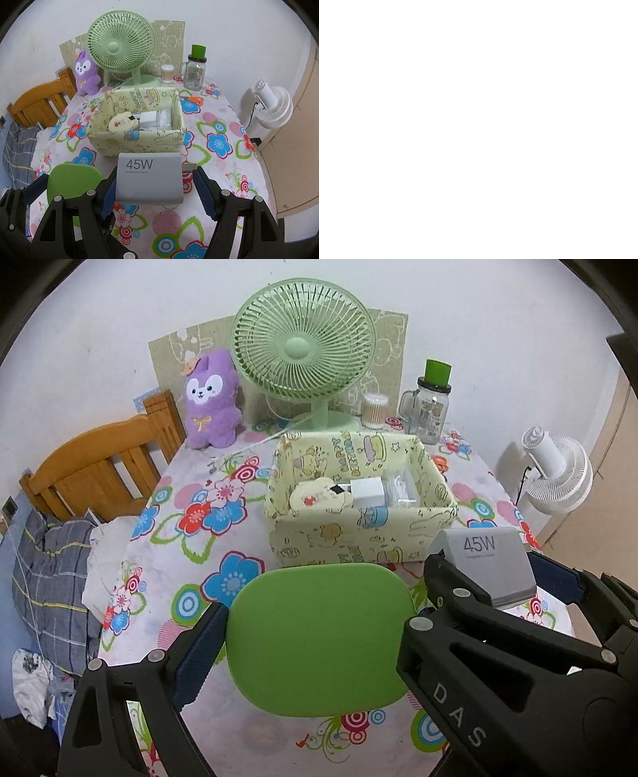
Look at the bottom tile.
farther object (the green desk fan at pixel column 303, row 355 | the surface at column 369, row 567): The green desk fan at pixel column 303, row 355
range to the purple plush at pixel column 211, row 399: 402 mm
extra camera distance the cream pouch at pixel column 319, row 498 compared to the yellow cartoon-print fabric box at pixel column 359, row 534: 76 mm
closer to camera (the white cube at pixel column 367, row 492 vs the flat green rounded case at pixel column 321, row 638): The flat green rounded case
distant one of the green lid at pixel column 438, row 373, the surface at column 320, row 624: The green lid at pixel column 438, row 373
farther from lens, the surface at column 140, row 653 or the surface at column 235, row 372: The surface at column 235, row 372
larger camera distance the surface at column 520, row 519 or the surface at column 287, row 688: The surface at column 520, row 519
